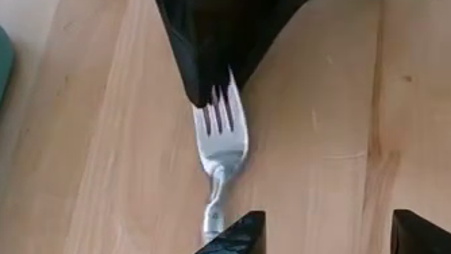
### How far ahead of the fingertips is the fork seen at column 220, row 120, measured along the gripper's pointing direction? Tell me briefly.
It's 10.5 cm.

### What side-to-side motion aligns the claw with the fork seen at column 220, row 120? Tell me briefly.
4.0 cm to the left, approximately.

